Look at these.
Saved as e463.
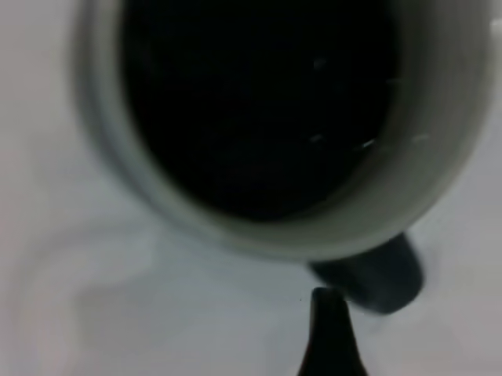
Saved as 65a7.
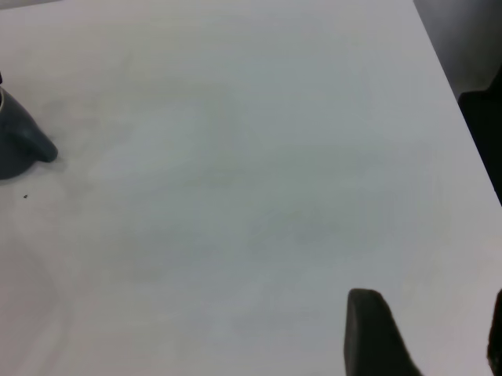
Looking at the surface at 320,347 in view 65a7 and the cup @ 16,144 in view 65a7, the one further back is the cup @ 16,144 in view 65a7.
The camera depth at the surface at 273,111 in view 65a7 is 59.5 centimetres.
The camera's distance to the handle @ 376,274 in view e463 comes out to 22.0 centimetres.
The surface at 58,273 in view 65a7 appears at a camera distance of 50.2 centimetres.
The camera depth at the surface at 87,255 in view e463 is 18.0 centimetres.
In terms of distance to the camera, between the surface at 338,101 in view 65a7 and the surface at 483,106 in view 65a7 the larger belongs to the surface at 483,106 in view 65a7.
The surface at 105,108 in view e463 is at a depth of 17.3 centimetres.
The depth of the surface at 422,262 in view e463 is 23.5 centimetres.
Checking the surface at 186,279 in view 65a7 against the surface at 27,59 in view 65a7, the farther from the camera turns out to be the surface at 27,59 in view 65a7.
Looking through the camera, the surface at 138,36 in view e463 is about 17.2 centimetres away.
